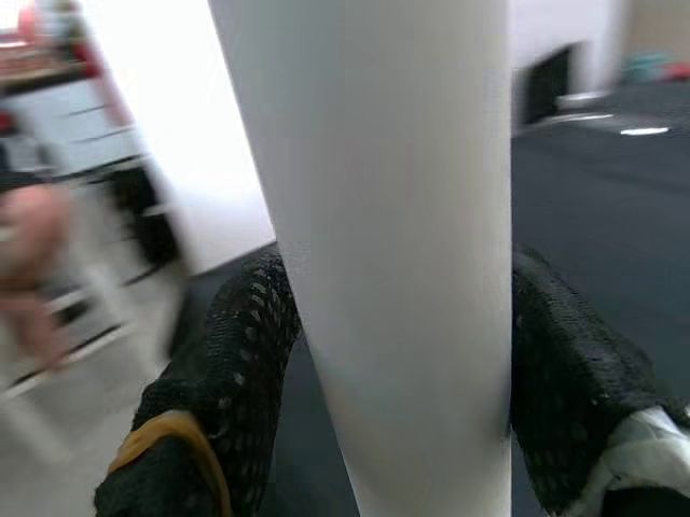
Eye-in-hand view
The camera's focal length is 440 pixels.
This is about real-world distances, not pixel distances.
how far the spot at [441, 421] from the spot at [414, 39]
Answer: Straight line: 54 mm.
How far is the spot at [433, 401] from me, looking through this camera?
Answer: It's 64 mm away.
Distance of the spot at [421, 447] from the lens?
Answer: Estimated at 69 mm.
Determine whether the spot at [447, 478] is positioned at a distance of less than 100 mm from the camera. Answer yes or no.
Answer: Yes
distance the spot at [526, 308] and the spot at [421, 447]
Answer: They're about 28 mm apart.
What distance separates the spot at [526, 308] from the camera?
Answer: I'd say 69 mm.
